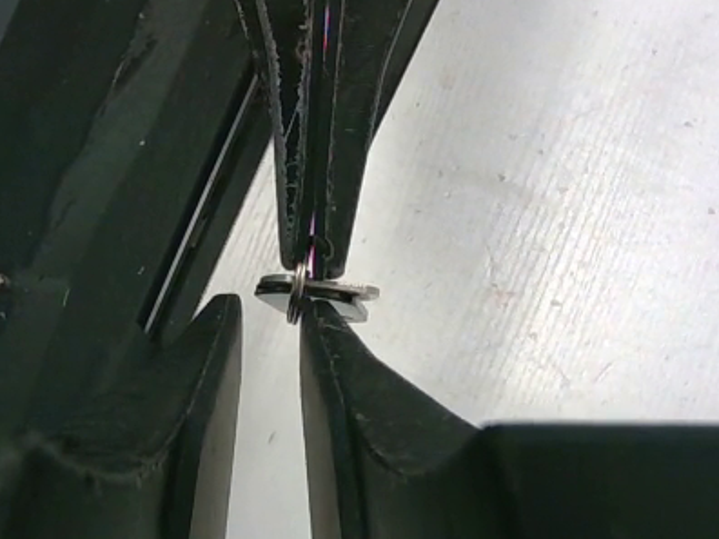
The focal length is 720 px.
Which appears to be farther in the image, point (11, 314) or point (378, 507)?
point (11, 314)

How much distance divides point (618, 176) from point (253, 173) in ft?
0.54

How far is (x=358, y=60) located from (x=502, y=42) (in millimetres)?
244

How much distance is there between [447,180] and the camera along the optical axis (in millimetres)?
333

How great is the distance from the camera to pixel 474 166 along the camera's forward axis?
1.091ft

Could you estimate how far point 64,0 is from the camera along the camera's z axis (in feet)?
1.16

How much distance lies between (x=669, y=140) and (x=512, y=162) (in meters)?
0.07

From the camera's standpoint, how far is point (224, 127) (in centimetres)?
34.3

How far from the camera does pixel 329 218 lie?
0.418ft

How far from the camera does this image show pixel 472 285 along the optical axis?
32.8cm

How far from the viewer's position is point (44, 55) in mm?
351

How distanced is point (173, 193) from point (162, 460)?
0.953 feet

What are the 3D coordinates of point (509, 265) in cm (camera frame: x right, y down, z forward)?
(6.6, -0.2, 32.7)

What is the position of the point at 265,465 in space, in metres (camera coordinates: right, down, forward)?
(-0.043, 0.088, 0.326)

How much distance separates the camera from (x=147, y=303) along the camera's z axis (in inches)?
13.36

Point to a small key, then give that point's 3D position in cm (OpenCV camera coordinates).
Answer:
(336, 291), at (-0.5, 0.4, 14.0)

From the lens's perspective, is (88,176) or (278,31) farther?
(88,176)

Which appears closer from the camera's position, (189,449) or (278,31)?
(189,449)
